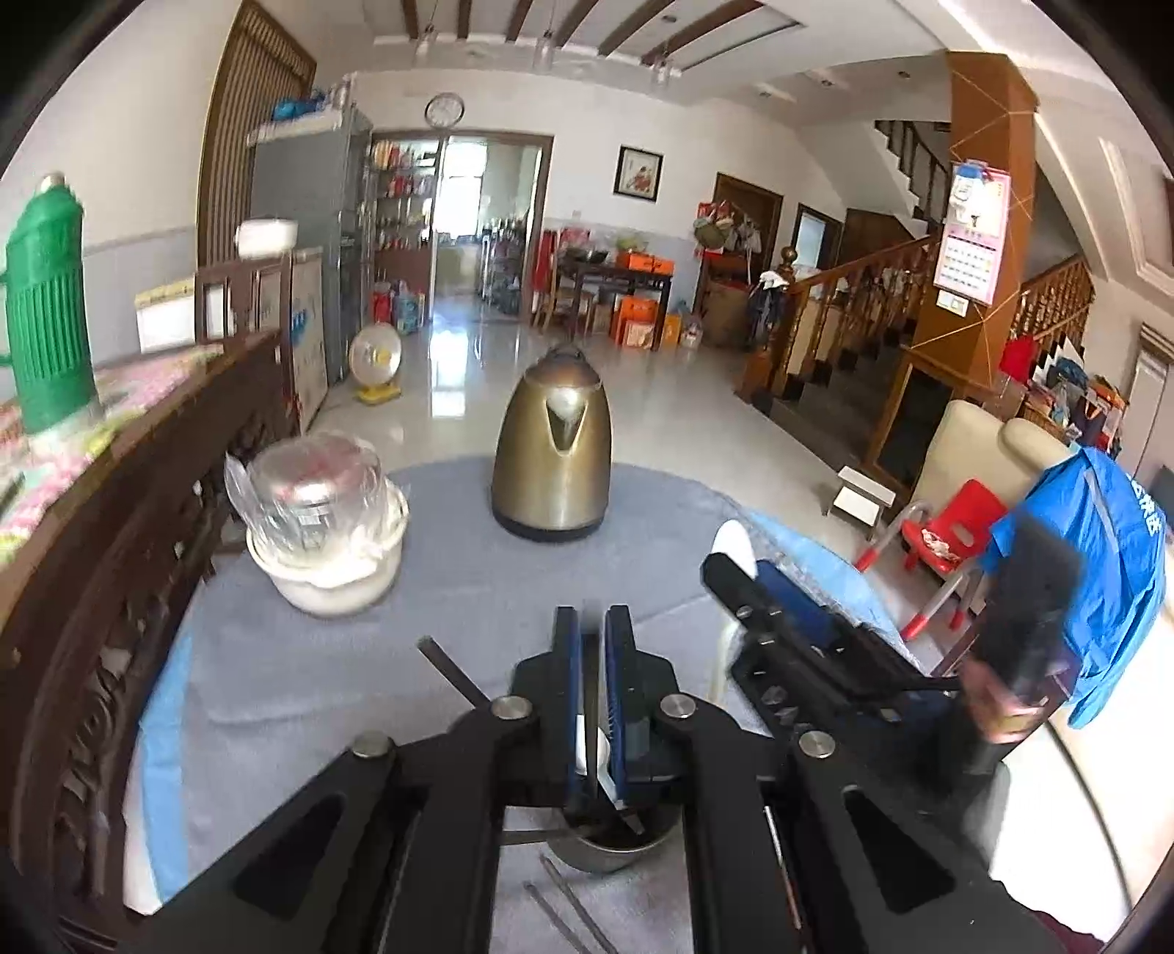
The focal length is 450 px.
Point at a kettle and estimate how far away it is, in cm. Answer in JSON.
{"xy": [552, 465], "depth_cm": 51.3}
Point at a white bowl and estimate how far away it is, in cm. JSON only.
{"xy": [258, 236], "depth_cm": 133.5}
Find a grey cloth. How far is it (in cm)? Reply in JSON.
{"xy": [283, 687], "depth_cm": 32.3}
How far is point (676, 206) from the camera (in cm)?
390.7
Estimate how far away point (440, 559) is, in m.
0.510
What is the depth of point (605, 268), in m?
3.616
